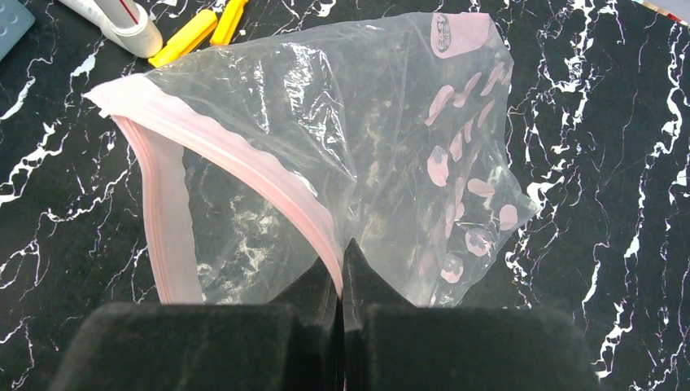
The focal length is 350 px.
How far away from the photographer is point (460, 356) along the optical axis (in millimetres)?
31

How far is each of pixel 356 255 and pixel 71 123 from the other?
351 mm

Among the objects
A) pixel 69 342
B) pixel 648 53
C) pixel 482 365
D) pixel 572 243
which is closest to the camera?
pixel 482 365

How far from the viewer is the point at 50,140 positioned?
327 millimetres

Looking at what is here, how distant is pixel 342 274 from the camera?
0.103m

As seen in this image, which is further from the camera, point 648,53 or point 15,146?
point 648,53

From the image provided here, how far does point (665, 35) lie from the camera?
437mm

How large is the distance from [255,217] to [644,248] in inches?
16.86

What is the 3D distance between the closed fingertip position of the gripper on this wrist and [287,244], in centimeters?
20.4

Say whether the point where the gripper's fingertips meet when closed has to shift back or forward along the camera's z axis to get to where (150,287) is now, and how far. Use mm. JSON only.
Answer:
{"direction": "forward", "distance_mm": 172}

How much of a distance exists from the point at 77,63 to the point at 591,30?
0.572m

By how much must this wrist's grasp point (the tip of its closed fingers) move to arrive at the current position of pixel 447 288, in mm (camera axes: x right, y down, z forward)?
(105, 71, 207)

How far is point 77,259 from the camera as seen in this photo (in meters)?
0.317

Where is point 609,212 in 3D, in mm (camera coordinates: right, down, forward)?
(298, 15, 393)

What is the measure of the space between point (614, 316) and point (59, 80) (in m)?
0.617

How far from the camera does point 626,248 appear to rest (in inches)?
15.35

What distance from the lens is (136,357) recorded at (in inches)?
1.21

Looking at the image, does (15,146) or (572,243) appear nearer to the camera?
(15,146)

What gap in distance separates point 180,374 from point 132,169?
361 millimetres

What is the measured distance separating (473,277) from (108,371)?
371 mm

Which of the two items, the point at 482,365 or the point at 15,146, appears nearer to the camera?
the point at 482,365

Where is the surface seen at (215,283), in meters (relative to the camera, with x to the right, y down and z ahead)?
(-0.123, 0.079, 0.332)

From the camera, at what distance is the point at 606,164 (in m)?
0.401

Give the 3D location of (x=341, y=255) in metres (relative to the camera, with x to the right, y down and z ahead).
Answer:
(-0.001, 0.019, 0.120)

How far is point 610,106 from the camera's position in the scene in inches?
16.25

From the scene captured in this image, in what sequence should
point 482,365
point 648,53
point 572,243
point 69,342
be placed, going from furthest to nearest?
point 648,53 > point 572,243 > point 69,342 > point 482,365

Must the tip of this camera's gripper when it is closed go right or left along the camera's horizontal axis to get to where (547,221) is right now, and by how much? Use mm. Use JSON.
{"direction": "right", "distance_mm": 221}
